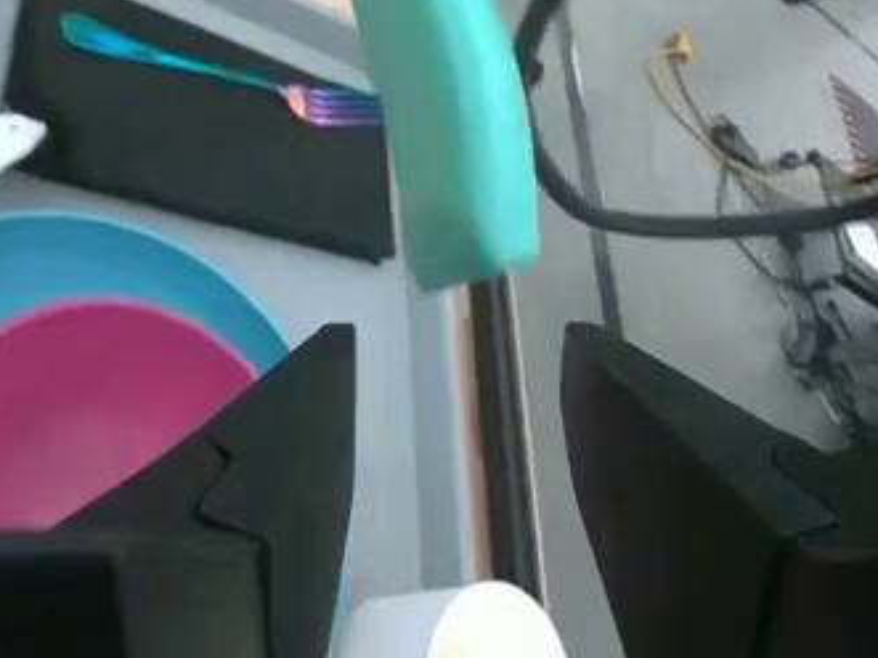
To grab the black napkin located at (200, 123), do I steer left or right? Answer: Left
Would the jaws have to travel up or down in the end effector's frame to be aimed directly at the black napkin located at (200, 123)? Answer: Down
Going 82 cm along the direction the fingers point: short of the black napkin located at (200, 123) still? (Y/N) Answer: N
